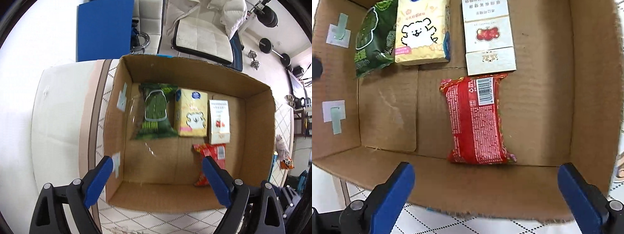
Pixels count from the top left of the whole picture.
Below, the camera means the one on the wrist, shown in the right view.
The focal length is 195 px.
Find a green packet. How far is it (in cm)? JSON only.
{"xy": [373, 38], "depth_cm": 19.9}
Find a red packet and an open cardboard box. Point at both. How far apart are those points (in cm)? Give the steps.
Red packet: at (475, 117), depth ≈ 20.6 cm
Open cardboard box: at (594, 54), depth ≈ 14.8 cm
Difference in the image plane ≈ 12.2 cm
Depth difference = 20.6 - 14.8 = 5.8 cm
Total distance = sqrt(difference in the image plane^2 + depth difference^2) = sqrt(12.2^2 + 5.8^2) = 13.5 cm
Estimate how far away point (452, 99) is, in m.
0.21
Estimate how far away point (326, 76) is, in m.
0.20
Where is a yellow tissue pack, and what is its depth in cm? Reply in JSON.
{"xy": [422, 29], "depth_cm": 19.6}
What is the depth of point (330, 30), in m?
0.20
